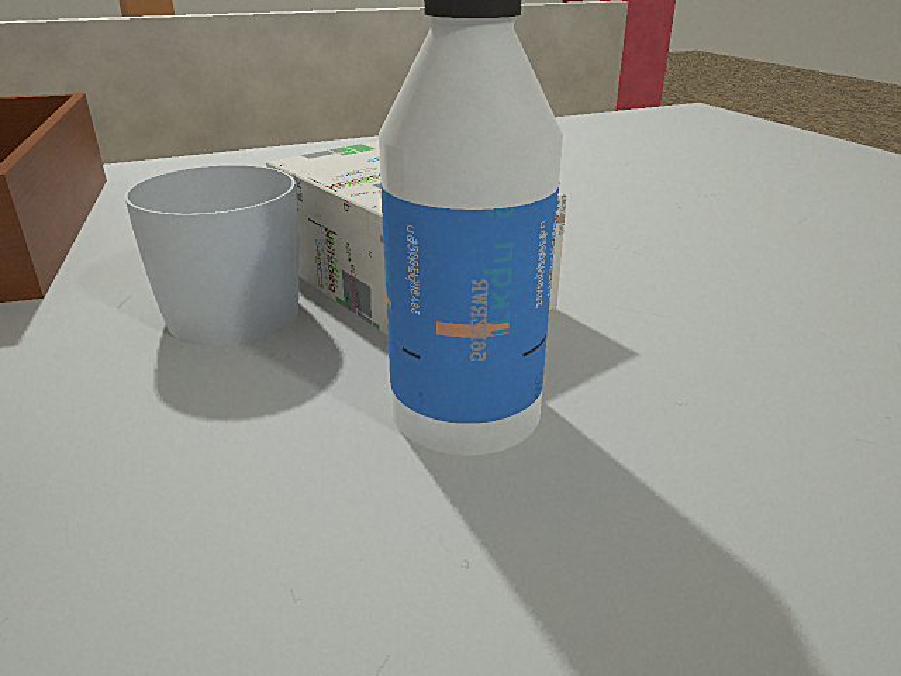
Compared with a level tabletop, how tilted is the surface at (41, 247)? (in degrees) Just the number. 90
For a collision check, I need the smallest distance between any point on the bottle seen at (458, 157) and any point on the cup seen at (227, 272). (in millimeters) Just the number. 77
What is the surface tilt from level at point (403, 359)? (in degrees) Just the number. 90
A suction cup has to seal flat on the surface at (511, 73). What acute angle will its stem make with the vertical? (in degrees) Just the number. 61
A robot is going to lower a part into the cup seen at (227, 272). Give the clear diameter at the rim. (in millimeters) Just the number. 75
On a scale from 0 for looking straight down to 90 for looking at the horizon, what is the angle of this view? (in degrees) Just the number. 60
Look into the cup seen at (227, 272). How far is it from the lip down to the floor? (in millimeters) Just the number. 65
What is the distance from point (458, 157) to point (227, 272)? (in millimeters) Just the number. 149
